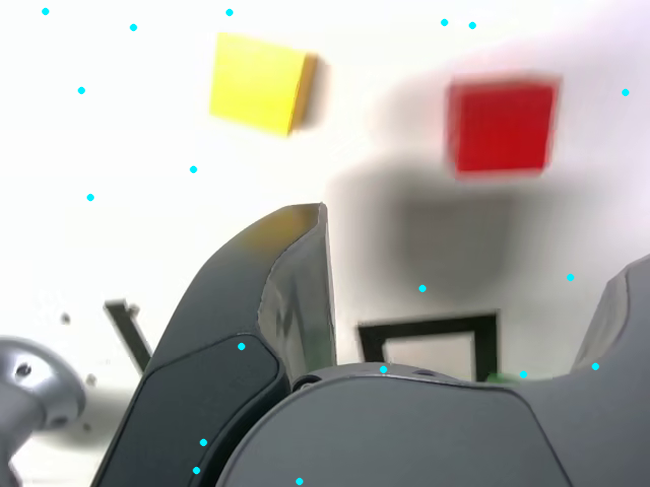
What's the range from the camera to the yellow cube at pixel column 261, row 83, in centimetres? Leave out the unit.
18.1
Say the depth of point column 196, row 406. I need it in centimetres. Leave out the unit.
6.4
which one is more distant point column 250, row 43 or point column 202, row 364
point column 250, row 43
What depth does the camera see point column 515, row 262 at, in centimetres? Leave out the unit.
24.7
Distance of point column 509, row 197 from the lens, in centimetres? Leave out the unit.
22.9
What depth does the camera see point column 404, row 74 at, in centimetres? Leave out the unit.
20.8
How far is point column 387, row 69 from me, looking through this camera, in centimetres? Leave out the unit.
20.8
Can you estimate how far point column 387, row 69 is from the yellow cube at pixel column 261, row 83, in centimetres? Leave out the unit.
7.0
